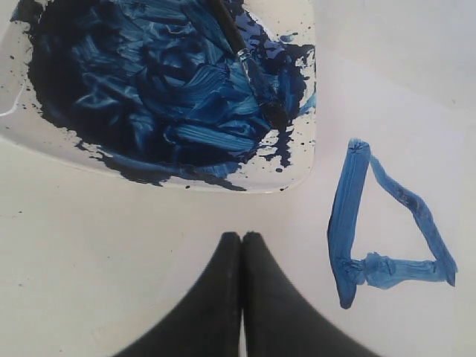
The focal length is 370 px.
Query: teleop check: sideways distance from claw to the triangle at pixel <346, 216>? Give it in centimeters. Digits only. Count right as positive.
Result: 8.5
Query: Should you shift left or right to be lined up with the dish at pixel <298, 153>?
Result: right
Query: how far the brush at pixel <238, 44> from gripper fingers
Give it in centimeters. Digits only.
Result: 24.5
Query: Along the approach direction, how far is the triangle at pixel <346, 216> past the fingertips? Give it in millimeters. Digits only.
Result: 160
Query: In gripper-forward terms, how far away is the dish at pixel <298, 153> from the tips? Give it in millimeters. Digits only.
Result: 169
